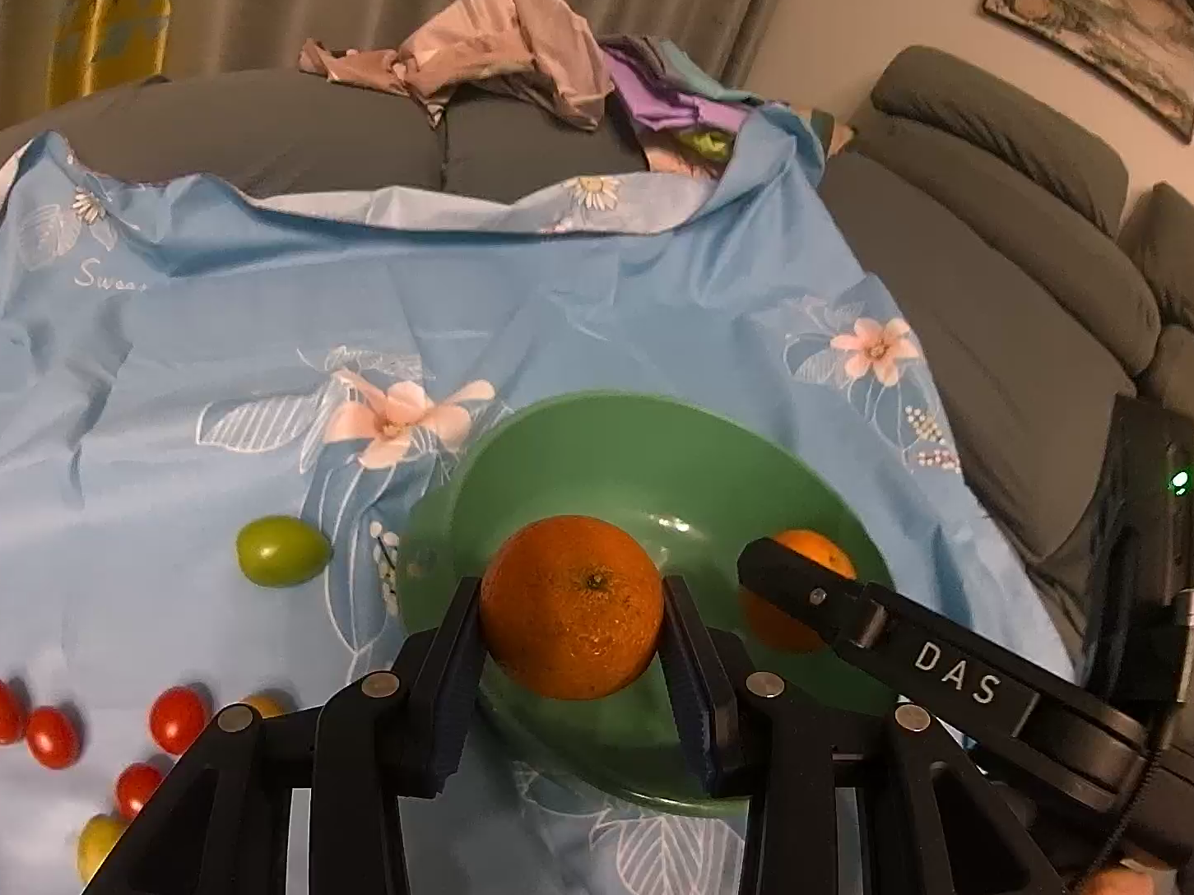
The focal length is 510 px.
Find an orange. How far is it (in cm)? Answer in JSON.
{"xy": [573, 591], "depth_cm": 9.8}
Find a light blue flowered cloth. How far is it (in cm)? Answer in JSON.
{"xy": [161, 368], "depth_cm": 26.9}
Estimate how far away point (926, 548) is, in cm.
36.5
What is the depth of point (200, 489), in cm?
22.2
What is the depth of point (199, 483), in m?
0.222
